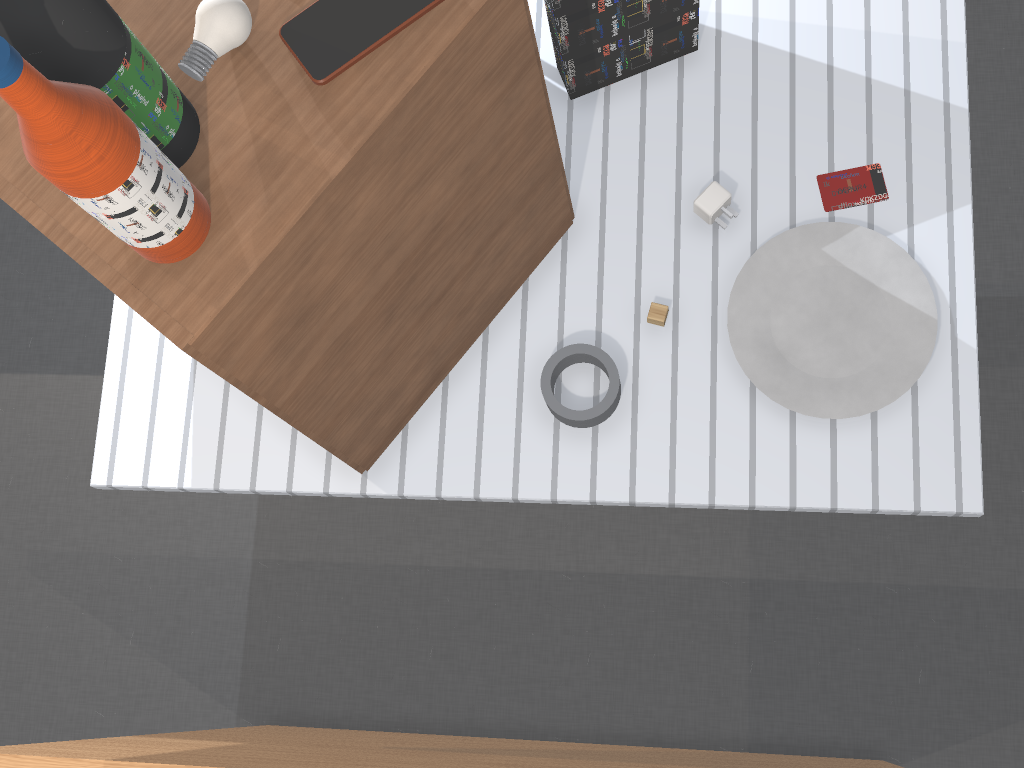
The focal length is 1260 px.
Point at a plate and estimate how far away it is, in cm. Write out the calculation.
Pixel: (832, 320)
Endpoints: (727, 320), (936, 320)
Apparent span = 936 - 727 = 209 px
Actual span ≈ 26.5 cm
Distance from the camera = focal length × actual span / apparent span = 1260 × 26.5 / 209 = 159.8 cm
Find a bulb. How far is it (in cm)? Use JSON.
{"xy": [215, 34], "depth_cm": 109.9}
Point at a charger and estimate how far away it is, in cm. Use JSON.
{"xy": [714, 204], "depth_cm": 167.3}
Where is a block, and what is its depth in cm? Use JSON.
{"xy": [657, 314], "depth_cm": 166.3}
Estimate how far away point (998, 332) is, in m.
2.538
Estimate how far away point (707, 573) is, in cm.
249.9
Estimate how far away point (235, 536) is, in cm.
264.0
